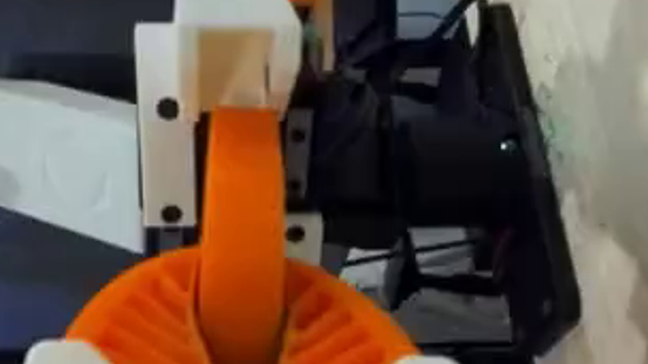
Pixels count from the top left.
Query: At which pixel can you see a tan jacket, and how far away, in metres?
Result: This image doesn't seem to have a tan jacket in it.
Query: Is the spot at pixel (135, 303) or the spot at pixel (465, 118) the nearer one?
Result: the spot at pixel (135, 303)
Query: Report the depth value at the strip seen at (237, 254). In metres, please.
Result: 0.14 metres
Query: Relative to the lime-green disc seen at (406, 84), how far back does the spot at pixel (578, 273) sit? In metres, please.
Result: I can't answer that: there isn't a lime-green disc in the photo.
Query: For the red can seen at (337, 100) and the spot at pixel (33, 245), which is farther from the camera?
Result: I can't tell, because I don't see any red can.
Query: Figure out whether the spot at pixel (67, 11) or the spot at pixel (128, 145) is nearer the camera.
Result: the spot at pixel (128, 145)
